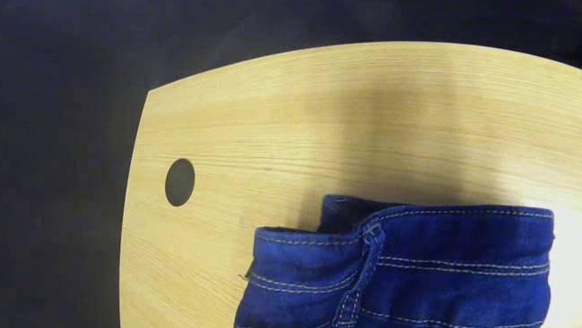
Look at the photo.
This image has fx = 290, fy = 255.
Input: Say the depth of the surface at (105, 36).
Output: Depth: 31.0 cm.
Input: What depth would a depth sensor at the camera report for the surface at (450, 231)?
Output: About 14.0 cm.
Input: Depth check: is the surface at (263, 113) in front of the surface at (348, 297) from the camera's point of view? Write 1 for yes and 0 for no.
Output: 0
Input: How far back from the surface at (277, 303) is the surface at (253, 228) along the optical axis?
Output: Roughly 11.1 cm.
